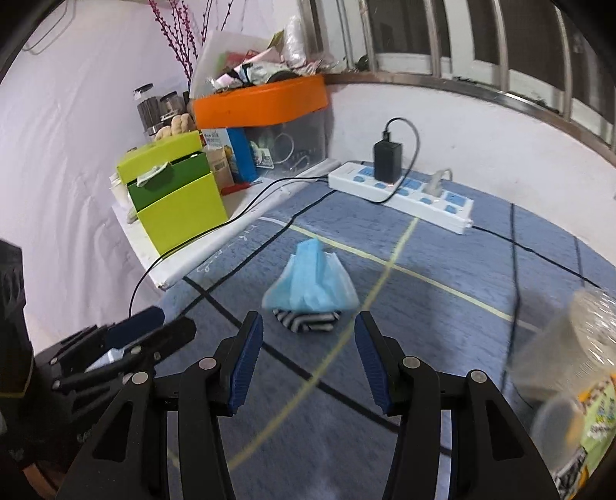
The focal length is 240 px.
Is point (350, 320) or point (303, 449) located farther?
point (350, 320)

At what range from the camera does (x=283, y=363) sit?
20.2cm

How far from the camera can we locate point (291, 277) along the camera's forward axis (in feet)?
0.787

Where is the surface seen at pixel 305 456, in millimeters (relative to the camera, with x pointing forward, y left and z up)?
(137, 0, -155)

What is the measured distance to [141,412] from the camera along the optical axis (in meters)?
0.047

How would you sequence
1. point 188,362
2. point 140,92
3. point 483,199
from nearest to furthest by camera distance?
point 188,362
point 483,199
point 140,92

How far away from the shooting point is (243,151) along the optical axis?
18.23 inches

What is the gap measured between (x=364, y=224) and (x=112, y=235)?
981 millimetres

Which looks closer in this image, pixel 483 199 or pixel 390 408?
pixel 390 408

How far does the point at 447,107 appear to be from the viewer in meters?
0.320

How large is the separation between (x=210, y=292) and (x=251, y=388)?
0.131m

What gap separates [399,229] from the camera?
0.316 metres

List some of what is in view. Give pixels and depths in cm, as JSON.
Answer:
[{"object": "blue mask", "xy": [310, 278], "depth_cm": 21.0}, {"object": "bed", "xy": [442, 319], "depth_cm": 20.6}, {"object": "black-and-white striped cloth", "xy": [305, 322], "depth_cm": 20.3}]

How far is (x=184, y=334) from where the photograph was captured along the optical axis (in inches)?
5.28

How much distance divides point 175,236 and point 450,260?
0.413 metres

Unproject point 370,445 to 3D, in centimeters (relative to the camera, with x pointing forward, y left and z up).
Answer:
(13.6, -5.0, -14.6)

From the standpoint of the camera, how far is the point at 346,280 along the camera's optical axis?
0.708 feet

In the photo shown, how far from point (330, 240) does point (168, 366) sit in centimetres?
25.4
